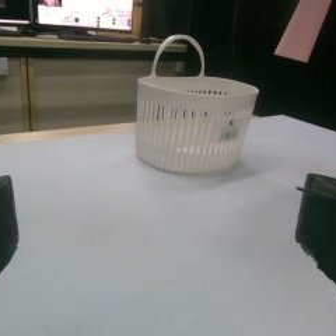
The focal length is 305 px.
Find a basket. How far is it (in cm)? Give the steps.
Position in the image: (195, 122)
Edges: (137, 91), (248, 125)
Span in pixels = sqrt((248 - 137)^2 + (125 - 91)^2) = 116 px
Real span: about 14.2 cm
Depth = focal length * real span / span in pixels = 305 * 14.2 / 116 = 37.3 cm
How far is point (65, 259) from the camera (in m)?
0.228
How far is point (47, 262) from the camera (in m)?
0.225
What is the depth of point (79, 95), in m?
1.574
